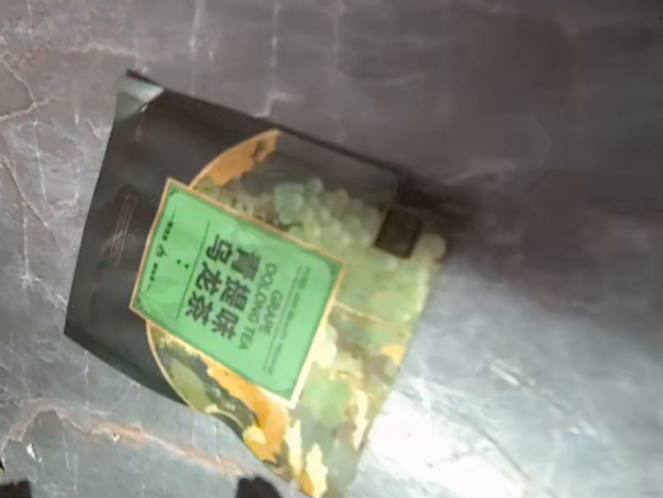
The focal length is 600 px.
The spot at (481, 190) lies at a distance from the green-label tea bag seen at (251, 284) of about 0.055 m.
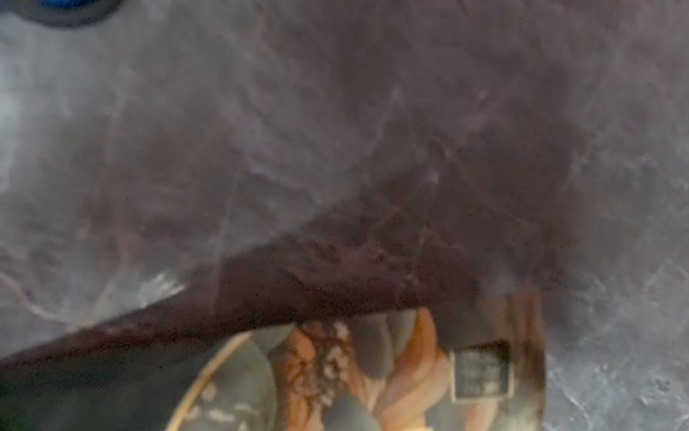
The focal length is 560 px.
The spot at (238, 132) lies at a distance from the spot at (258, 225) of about 0.014 m.
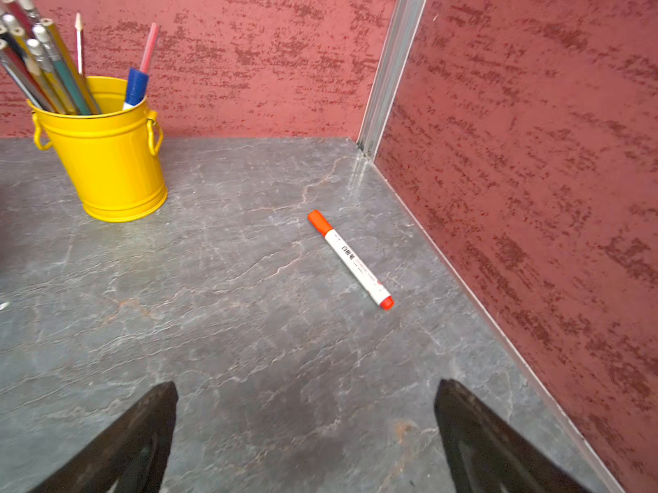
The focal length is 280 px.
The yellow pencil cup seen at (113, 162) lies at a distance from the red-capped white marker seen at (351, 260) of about 0.261 m.
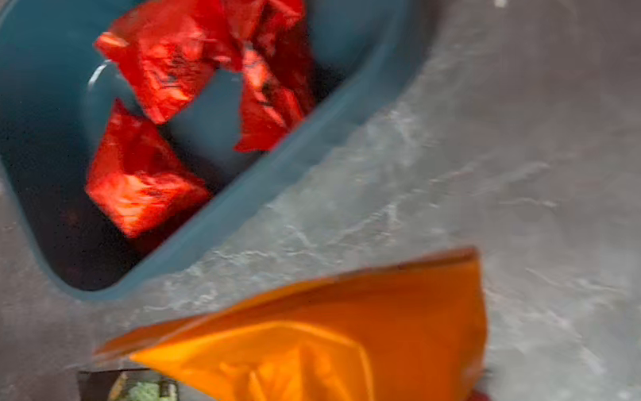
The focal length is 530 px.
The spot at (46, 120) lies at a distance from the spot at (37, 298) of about 0.129 m.
